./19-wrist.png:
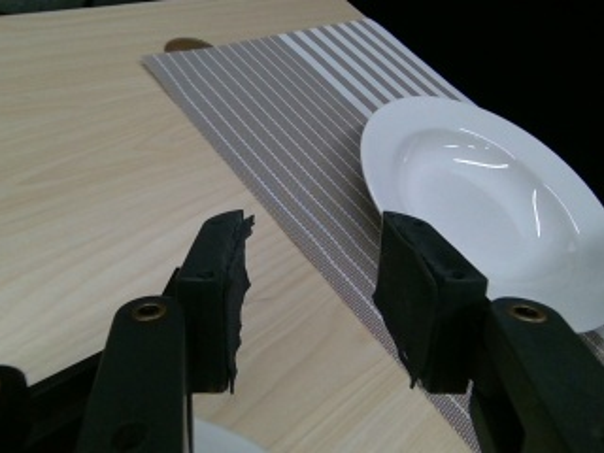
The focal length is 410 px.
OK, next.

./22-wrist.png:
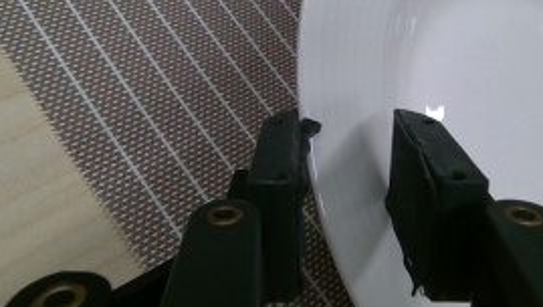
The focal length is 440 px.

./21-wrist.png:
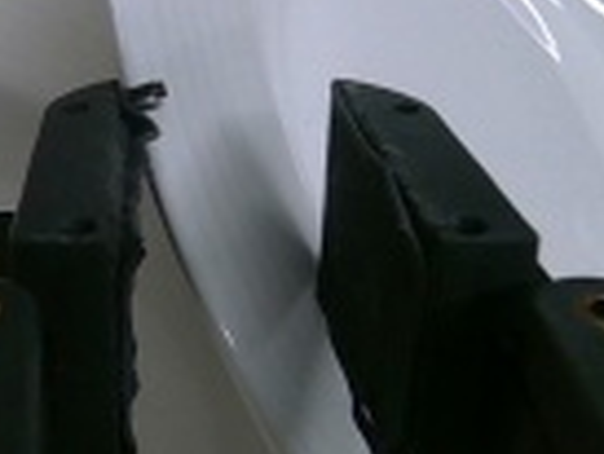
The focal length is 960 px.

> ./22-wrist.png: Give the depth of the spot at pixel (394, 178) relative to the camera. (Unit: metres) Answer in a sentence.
The estimated depth of the spot at pixel (394, 178) from the camera is 0.098 m.
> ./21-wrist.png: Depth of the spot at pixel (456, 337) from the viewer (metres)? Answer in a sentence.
The photo places the spot at pixel (456, 337) at a depth of 0.079 m.
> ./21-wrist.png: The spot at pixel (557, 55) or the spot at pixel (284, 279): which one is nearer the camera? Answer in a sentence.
Of the spot at pixel (557, 55) and the spot at pixel (284, 279), the camera is closer to the spot at pixel (284, 279).
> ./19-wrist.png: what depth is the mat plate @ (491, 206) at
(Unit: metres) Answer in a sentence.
The range from the camera to the mat plate @ (491, 206) is 0.356 m.
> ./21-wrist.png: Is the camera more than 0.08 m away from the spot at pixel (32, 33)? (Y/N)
Y.
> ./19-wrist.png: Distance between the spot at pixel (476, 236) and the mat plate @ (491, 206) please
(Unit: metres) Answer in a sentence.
The distance of the spot at pixel (476, 236) from the mat plate @ (491, 206) is about 0.046 m.
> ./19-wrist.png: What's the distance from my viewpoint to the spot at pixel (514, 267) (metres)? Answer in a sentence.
The spot at pixel (514, 267) appears at a camera distance of 0.318 m.
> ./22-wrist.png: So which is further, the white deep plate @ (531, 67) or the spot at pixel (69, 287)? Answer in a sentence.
Between the white deep plate @ (531, 67) and the spot at pixel (69, 287), the more distant from the lens is the white deep plate @ (531, 67).
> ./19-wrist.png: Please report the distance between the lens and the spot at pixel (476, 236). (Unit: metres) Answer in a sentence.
Judging by eye, the spot at pixel (476, 236) is 0.327 m from the camera.
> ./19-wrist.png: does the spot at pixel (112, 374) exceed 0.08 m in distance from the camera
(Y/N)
N.
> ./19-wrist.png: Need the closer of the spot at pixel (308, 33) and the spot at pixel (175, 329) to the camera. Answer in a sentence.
When the spot at pixel (308, 33) and the spot at pixel (175, 329) are compared by distance to the camera, the closer is the spot at pixel (175, 329).
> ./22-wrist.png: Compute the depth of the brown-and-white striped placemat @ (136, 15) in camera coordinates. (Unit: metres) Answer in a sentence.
From the lens, the brown-and-white striped placemat @ (136, 15) is about 0.162 m away.
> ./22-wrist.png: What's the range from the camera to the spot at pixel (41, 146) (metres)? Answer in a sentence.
The z-distance from the camera to the spot at pixel (41, 146) is 0.135 m.
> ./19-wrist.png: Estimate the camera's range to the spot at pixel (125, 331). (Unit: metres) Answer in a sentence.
The spot at pixel (125, 331) sits 0.066 m from the camera.
